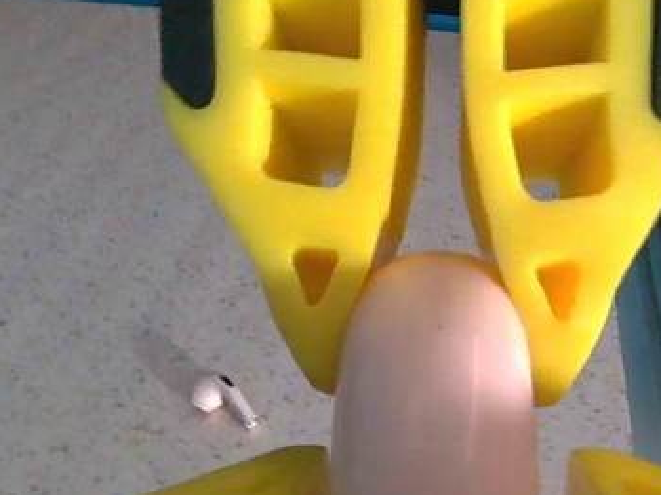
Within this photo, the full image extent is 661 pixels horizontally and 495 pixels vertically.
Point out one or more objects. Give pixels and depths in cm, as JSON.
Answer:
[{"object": "charging case", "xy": [433, 467], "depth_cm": 6.4}]

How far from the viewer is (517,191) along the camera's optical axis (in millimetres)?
74

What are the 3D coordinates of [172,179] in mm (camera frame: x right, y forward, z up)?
(-93, 461, 41)

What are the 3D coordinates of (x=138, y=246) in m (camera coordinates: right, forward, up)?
(-0.100, 0.412, 0.001)

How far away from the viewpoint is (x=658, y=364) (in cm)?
33.7

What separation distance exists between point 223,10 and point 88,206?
0.386 metres

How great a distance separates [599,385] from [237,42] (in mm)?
285

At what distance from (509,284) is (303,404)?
256 millimetres

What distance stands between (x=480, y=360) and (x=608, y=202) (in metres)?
0.021

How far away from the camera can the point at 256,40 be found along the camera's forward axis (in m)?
0.077

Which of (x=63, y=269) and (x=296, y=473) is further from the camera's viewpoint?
(x=63, y=269)

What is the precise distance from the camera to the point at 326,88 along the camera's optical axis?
0.251 feet

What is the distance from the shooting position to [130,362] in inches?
13.61

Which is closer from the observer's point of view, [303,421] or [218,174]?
[218,174]

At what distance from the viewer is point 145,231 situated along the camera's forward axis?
0.422 metres

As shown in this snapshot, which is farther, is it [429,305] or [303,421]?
[303,421]

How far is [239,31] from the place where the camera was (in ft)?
0.251

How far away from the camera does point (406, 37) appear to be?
7.5 centimetres
